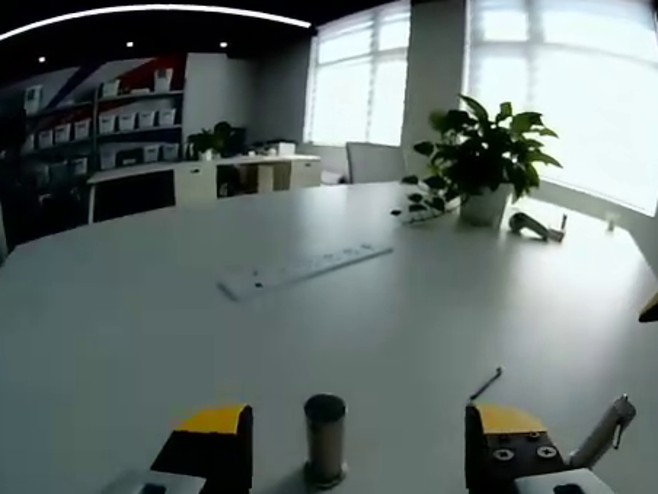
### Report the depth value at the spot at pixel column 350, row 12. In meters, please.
around 3.121 meters

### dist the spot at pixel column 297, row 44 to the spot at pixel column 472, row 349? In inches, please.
around 198.2 inches

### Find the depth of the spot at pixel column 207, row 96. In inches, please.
around 180.3 inches

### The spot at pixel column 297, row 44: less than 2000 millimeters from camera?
no

